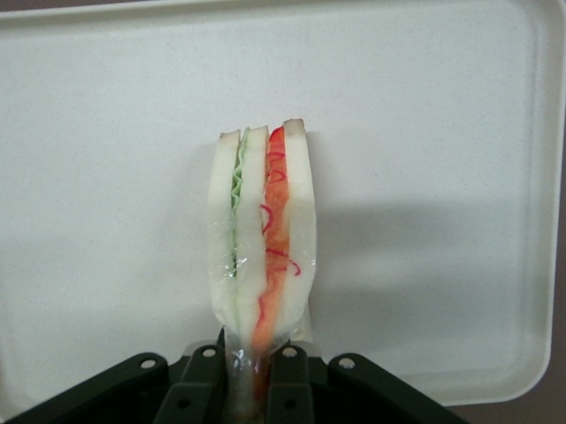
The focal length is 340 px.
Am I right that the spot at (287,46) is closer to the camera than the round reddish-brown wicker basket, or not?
Not in the image

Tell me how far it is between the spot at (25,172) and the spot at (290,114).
Around 17.0 centimeters

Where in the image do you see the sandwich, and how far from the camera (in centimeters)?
(261,246), 13.5 centimeters

